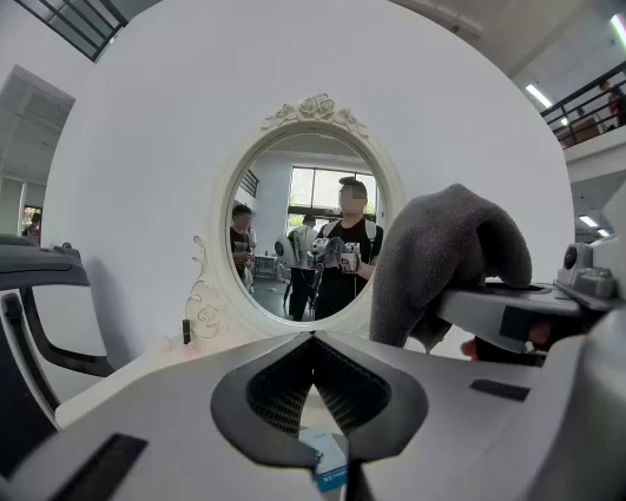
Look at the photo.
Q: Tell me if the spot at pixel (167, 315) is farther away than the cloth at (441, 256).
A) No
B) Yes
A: B) Yes
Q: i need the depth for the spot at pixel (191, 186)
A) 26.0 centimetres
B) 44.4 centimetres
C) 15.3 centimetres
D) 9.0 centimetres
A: B) 44.4 centimetres
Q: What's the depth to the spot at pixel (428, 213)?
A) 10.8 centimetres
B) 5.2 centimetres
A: A) 10.8 centimetres
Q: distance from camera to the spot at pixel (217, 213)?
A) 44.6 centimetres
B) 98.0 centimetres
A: A) 44.6 centimetres
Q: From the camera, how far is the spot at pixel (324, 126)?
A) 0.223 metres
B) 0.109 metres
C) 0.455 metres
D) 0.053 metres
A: C) 0.455 metres
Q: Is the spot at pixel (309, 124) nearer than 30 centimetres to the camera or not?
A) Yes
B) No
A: B) No
